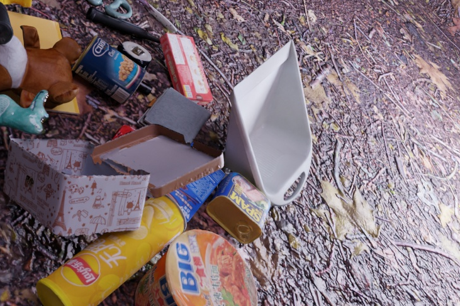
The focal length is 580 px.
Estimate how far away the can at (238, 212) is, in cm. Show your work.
Edges: (216, 189), (262, 231)
Physical size ≈ 11.0 cm
Size in pixels = √((262 - 216)² + (231 - 189)²) = 62 px
Distance from the camera = focal length · physical size / size in pixels = 580 · 11.0 / 62 = 102.9 cm
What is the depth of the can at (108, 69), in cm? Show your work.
Edges: (81, 52), (137, 89)
Physical size ≈ 11.6 cm
Size in pixels = √((137 - 81)² + (89 - 52)²) = 67 px
Distance from the camera = focal length · physical size / size in pixels = 580 · 11.6 / 67 = 100.4 cm
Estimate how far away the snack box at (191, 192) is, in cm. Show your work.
Edges: (178, 206), (225, 174)
Physical size ≈ 9.9 cm
Size in pixels = √((225 - 178)² + (206 - 174)²) = 57 px
Distance from the camera = focal length · physical size / size in pixels = 580 · 9.9 / 57 = 100.7 cm
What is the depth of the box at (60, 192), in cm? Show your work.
Edges: (4, 180), (147, 180)
Physical size ≈ 19.8 cm
Size in pixels = 147 - 4 = 143 px
Distance from the camera = focal length · physical size / size in pixels = 580 · 19.8 / 143 = 80.3 cm
